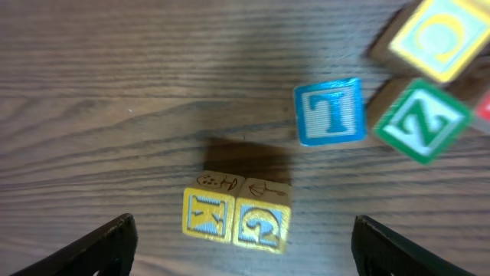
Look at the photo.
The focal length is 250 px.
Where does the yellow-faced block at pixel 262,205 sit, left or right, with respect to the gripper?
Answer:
right
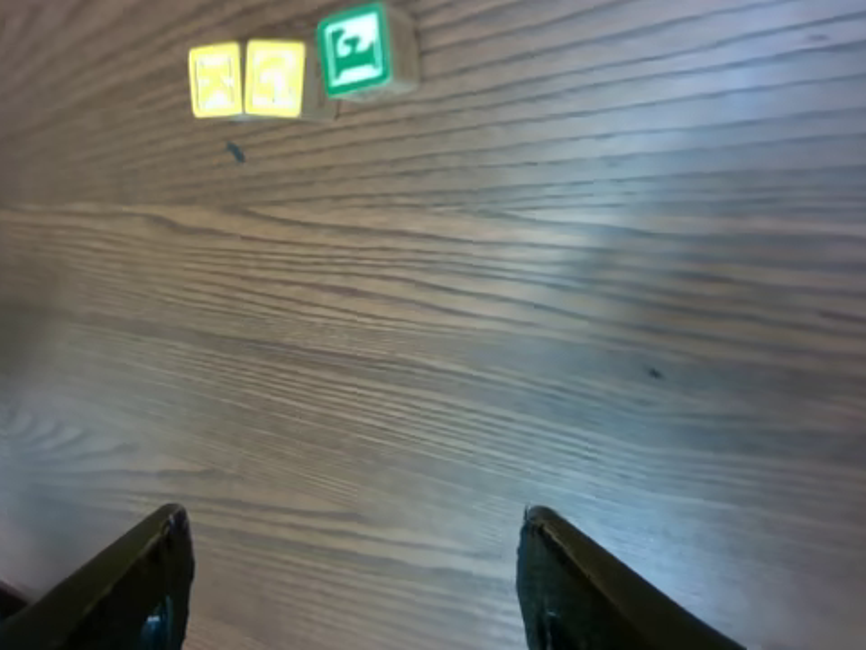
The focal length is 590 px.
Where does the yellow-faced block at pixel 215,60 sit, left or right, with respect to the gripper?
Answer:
left
